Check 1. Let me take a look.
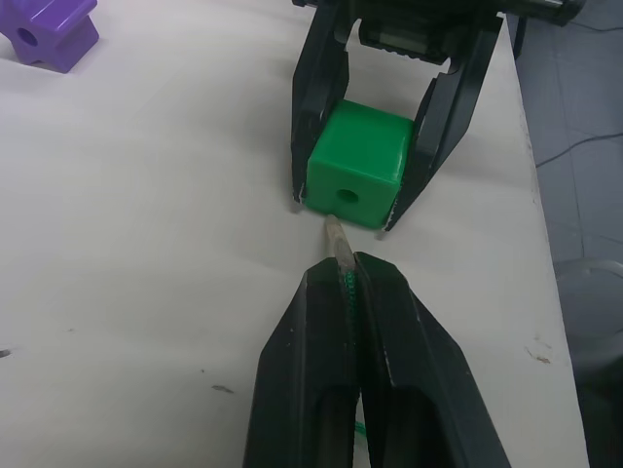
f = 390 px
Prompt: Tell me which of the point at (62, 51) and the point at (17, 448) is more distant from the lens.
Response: The point at (62, 51).

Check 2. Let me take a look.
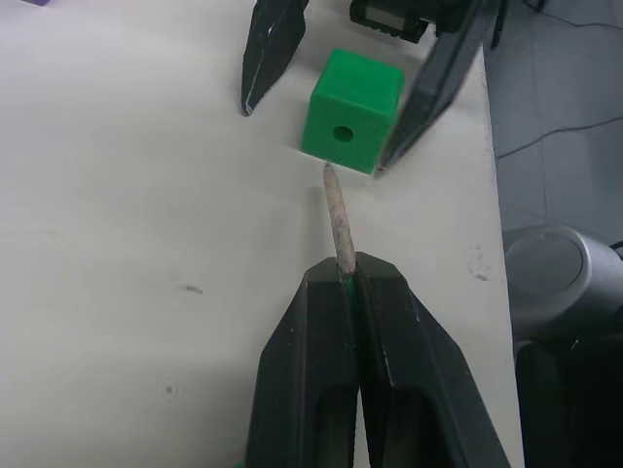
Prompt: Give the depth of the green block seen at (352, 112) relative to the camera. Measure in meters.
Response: Approx. 0.133 m.

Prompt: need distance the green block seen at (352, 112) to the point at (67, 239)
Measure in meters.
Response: Approx. 0.103 m.

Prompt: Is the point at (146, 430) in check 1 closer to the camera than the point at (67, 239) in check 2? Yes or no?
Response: Yes.

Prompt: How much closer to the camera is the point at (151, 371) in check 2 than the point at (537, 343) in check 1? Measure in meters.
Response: 0.021 m.

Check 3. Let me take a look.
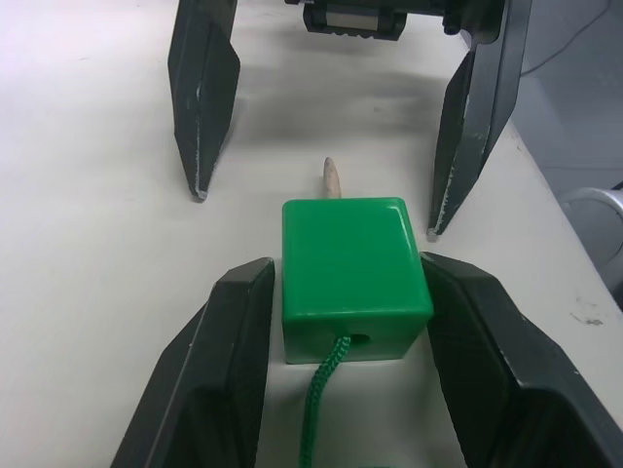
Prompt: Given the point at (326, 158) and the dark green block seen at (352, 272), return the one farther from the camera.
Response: The point at (326, 158).

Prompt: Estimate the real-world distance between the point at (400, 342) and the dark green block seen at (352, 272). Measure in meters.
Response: Approx. 0.021 m.

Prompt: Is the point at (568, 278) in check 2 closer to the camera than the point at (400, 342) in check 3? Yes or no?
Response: No.

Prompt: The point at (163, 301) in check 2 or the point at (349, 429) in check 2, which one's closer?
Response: The point at (349, 429) in check 2.

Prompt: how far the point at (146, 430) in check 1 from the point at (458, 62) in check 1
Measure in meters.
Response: Approx. 0.147 m.

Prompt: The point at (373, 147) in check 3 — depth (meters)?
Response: Approx. 0.135 m.

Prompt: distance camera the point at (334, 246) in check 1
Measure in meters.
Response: Approx. 0.120 m.

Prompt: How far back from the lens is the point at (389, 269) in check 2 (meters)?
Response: Approx. 0.081 m.

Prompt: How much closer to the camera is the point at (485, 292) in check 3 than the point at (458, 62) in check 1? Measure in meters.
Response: 0.057 m.

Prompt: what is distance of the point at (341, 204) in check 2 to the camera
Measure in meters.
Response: Approx. 0.117 m.

